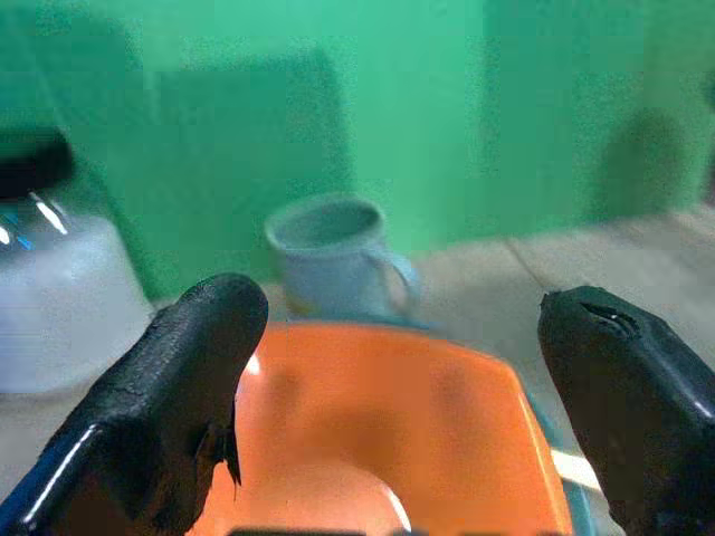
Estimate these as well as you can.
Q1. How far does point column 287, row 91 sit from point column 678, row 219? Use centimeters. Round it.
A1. 38

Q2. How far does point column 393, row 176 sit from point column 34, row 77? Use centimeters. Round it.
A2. 26

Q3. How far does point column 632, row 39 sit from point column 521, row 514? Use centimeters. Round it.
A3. 36

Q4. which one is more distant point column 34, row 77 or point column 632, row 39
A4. point column 632, row 39

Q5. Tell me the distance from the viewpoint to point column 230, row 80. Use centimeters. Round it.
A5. 32

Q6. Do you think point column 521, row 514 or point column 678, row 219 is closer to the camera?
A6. point column 521, row 514

